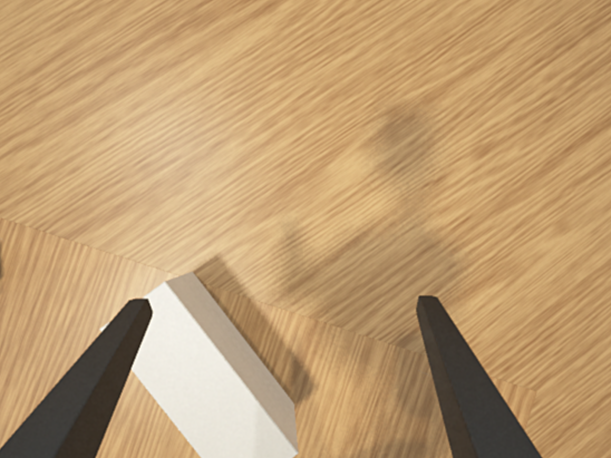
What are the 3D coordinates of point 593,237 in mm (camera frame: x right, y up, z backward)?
(209, -7, -273)

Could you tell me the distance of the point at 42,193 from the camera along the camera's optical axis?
0.25 m

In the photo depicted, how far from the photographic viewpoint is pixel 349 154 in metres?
0.26

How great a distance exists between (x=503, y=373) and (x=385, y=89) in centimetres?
21.6

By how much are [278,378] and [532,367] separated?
180mm

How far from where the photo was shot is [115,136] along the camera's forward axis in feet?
0.83

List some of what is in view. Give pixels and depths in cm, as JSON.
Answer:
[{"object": "block", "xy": [214, 387], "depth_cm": 19.2}]

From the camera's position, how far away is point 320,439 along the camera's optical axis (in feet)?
0.83

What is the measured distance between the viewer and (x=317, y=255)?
259mm

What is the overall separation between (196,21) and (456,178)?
8.05 inches

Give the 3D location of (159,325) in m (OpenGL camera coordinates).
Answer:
(-0.072, -0.048, -0.191)

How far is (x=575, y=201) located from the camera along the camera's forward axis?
27.3 cm

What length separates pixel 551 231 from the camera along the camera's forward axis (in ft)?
0.89

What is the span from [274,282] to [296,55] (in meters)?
0.15

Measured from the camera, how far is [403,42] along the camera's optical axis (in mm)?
267
